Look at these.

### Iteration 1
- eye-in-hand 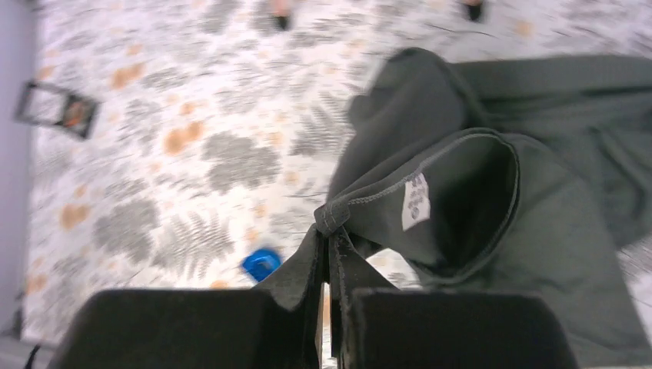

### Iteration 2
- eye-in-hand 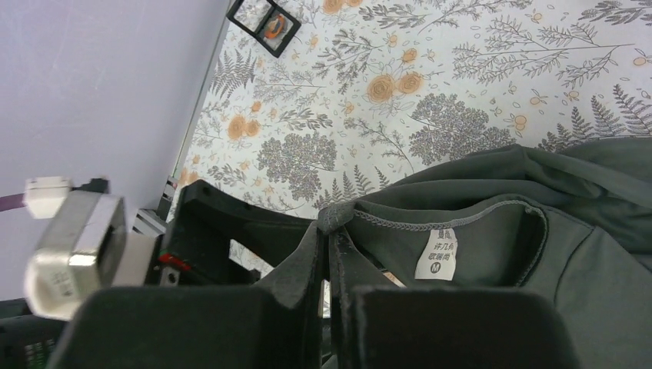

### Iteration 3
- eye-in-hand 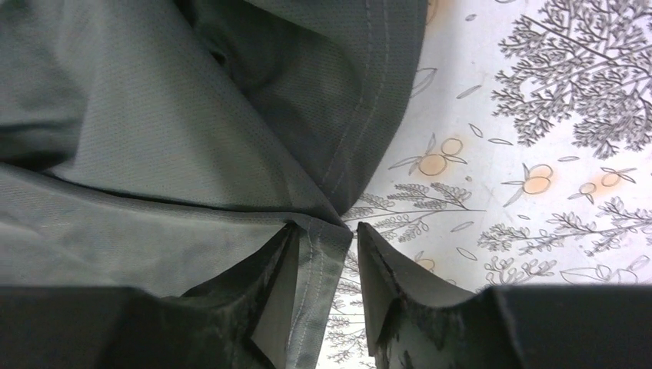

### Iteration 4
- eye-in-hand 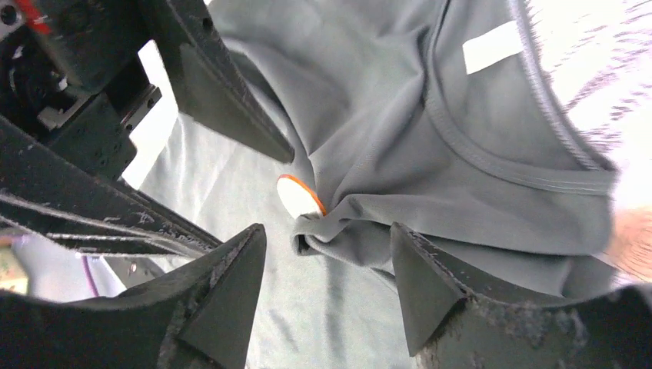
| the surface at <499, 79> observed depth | 8 in |
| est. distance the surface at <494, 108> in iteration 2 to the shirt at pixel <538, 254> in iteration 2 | 7 in |
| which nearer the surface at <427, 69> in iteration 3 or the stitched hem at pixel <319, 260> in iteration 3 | the surface at <427, 69> in iteration 3 |
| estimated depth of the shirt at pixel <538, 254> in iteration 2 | 12 in |
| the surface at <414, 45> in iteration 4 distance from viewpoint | 9 in |
